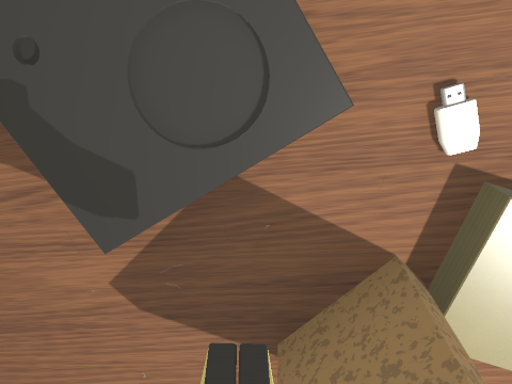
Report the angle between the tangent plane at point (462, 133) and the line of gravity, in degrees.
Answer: 89
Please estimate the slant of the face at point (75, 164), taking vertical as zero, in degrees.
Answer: 90
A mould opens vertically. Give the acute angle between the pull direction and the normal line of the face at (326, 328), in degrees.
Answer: 90
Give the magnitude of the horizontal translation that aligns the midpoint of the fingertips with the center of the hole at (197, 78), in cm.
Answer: 7.7
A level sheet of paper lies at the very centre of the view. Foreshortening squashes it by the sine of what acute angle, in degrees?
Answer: 71
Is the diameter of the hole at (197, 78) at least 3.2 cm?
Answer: Yes.
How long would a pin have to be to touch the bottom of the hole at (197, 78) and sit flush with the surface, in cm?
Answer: 0.3
